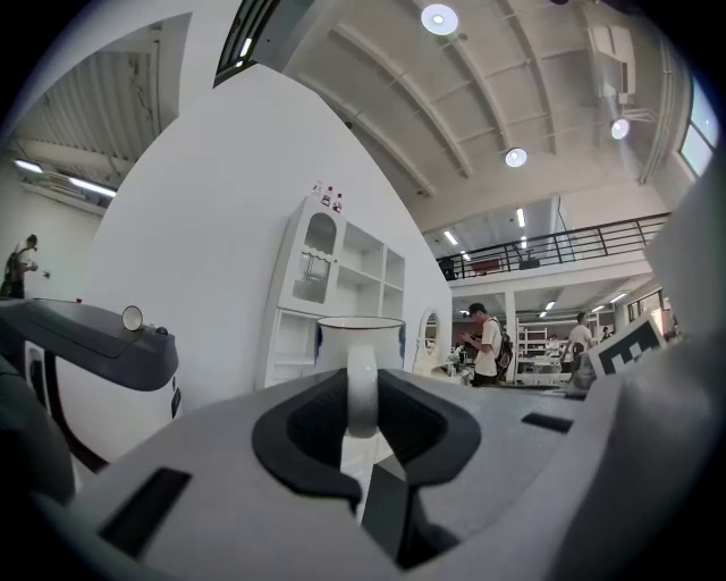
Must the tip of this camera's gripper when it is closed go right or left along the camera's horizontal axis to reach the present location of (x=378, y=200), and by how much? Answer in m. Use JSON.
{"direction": "right", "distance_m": 0.177}

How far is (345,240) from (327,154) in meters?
0.876

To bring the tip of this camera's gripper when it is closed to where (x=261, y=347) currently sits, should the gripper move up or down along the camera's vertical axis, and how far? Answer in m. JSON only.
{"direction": "down", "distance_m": 0.266}

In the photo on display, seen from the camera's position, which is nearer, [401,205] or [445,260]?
[401,205]

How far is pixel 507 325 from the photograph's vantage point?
11.036 ft

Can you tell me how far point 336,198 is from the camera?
3.678 ft

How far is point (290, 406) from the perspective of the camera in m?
0.062

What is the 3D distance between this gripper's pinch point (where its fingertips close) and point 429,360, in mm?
2242

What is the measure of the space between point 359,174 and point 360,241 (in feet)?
2.937

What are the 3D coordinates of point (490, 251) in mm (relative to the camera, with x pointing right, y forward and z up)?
(3912, 4414, 1102)

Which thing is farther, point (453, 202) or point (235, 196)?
point (453, 202)

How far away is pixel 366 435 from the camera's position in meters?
0.089

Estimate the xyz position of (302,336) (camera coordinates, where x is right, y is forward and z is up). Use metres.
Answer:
(-0.379, 1.033, -0.313)

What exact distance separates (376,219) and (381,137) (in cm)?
368.9

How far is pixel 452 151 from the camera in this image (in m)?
3.808

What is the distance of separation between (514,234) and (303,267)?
244.09 inches

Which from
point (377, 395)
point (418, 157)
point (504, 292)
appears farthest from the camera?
point (418, 157)

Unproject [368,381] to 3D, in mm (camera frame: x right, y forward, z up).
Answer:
(4, 95, -57)

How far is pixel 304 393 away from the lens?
0.074 metres

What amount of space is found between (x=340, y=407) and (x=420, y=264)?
232.8cm

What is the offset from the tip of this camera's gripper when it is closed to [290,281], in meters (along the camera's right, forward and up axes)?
(-0.350, 0.678, 0.080)

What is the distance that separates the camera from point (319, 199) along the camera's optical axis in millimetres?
1006

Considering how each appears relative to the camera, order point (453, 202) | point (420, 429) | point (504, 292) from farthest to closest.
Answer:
point (453, 202), point (504, 292), point (420, 429)

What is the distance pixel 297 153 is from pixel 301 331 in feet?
4.464

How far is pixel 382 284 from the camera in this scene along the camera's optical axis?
125.9 centimetres

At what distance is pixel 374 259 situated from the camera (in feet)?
4.472

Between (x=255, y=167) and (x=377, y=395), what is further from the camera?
(x=255, y=167)
